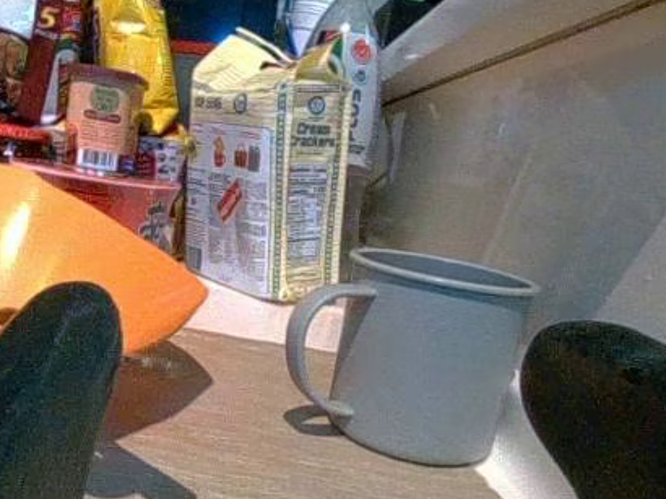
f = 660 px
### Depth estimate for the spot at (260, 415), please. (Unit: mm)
Depth: 295 millimeters.

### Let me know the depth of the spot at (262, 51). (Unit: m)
Approximately 0.603 meters.

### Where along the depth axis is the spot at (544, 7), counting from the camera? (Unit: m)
I'd say 0.318 meters.

